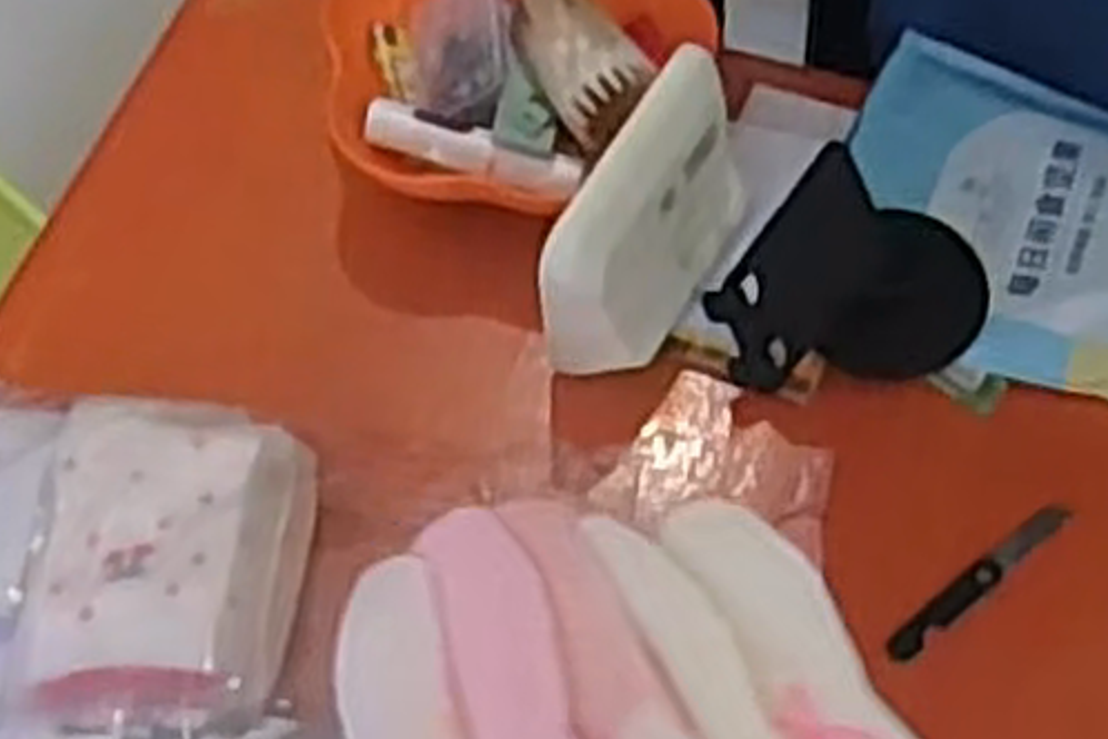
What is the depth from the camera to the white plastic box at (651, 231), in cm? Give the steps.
Edge pixels: (727, 109), (553, 370)
Actual span across the view ≈ 14.3 cm
Span in pixels = √((727 - 553)² + (370 - 109)²) = 314 px
Focal length ≈ 1740 px
Depth = focal length · actual span / span in pixels = 1740 · 14.3 / 314 = 79.2 cm
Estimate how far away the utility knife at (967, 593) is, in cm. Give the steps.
Edge pixels: (889, 658), (1065, 506)
Actual span across the view ≈ 10.6 cm
Span in pixels = √((1065 - 889)² + (658 - 506)²) = 233 px
Depth = focal length · actual span / span in pixels = 1740 · 10.6 / 233 = 79.2 cm
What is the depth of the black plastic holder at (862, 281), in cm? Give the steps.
Edge pixels: (911, 210), (763, 391)
Actual span across the view ≈ 10.7 cm
Span in pixels = √((911 - 763)² + (391 - 210)²) = 234 px
Depth = focal length · actual span / span in pixels = 1740 · 10.7 / 234 = 79.6 cm
